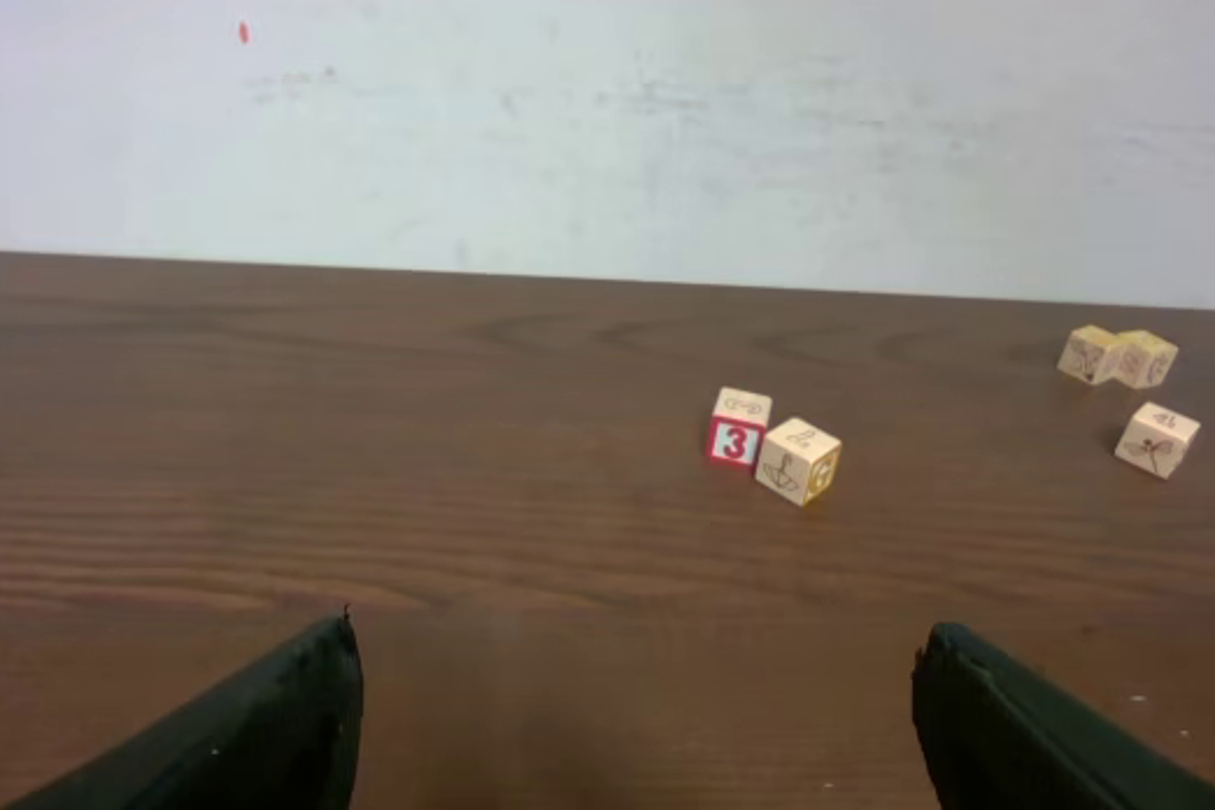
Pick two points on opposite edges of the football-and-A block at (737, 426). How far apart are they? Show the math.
Physical size: about 4.1 cm
Edge pixels: (730, 465), (745, 392)
Apparent size = sqrt((745 - 730)^2 + (465 - 392)^2) = 75 px
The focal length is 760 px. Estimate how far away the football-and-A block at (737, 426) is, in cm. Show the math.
Distance from the camera = focal length * physical size / apparent size = 760 * 4.1 / 75 = 41.5 cm
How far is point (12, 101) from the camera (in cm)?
50.9
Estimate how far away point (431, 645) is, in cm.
29.8
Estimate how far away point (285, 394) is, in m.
0.438
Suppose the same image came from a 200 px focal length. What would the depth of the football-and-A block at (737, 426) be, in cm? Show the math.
Distance from the camera = focal length * physical size / apparent size = 200 * 4.1 / 75 = 10.9 cm
